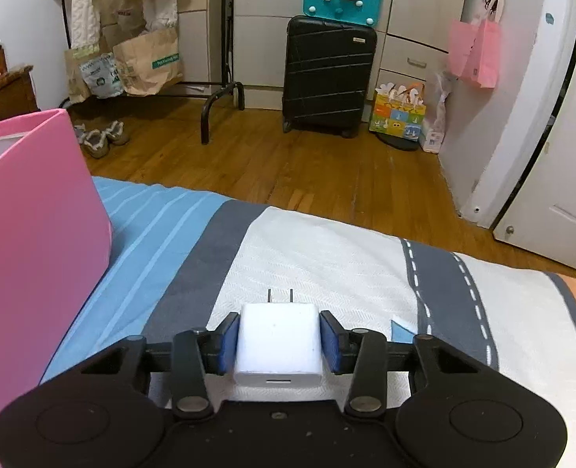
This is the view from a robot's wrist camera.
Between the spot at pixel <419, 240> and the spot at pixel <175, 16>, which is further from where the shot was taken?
the spot at pixel <175, 16>

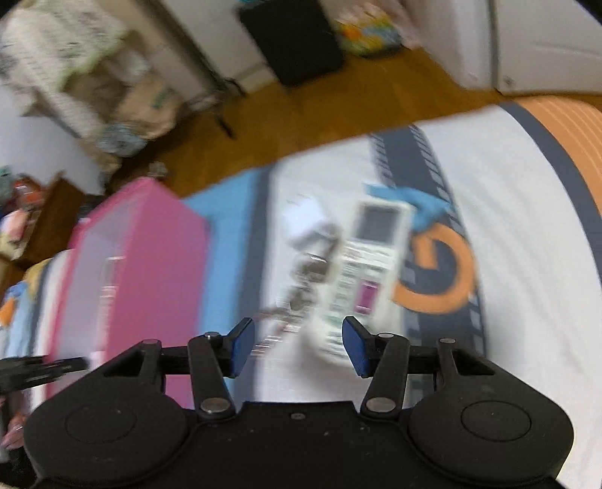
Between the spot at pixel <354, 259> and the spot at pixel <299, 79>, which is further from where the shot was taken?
the spot at pixel <299, 79>

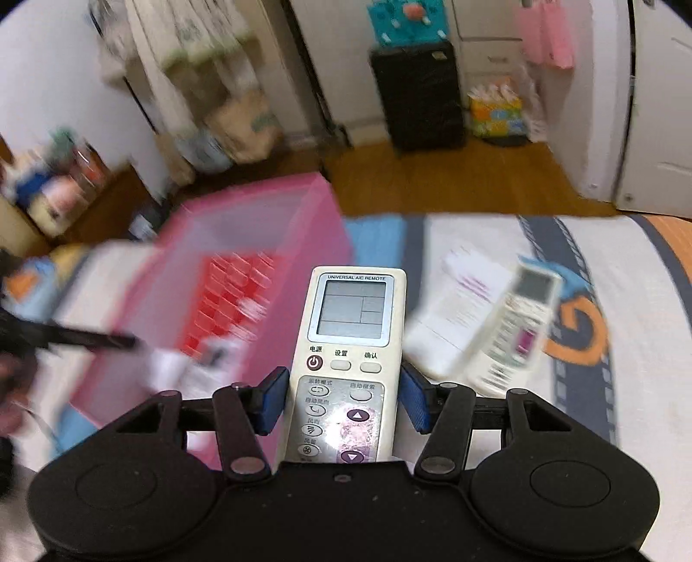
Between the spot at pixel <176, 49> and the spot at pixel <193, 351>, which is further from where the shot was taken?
the spot at pixel <176, 49>

